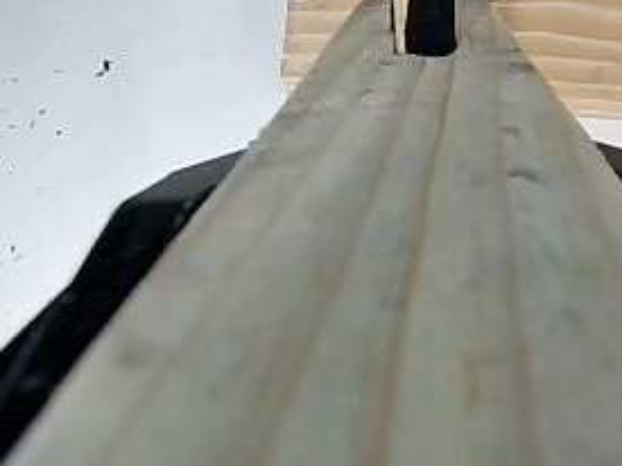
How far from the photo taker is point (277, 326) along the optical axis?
6.0 centimetres

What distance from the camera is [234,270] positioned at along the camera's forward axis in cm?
6.6

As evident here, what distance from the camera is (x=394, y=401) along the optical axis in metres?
0.052

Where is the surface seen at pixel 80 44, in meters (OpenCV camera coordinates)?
(-0.094, -0.078, 0.292)

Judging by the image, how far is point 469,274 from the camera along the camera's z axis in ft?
0.201

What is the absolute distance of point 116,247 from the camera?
74 millimetres

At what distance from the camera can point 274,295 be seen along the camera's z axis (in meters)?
0.063

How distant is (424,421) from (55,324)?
0.035 meters

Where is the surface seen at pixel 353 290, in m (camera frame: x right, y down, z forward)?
(0.004, 0.005, 0.062)

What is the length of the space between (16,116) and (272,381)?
0.883 feet

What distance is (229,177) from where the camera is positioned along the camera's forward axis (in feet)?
0.255

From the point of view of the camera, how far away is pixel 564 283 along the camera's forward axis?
0.193 ft

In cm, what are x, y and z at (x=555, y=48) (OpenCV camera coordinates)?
(8.2, -6.1, 21.7)

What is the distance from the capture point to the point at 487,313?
0.058m

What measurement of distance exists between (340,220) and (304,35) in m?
0.170

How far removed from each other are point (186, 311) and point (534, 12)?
0.637 feet

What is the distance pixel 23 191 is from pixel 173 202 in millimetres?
233

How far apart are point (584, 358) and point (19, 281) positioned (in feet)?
0.879
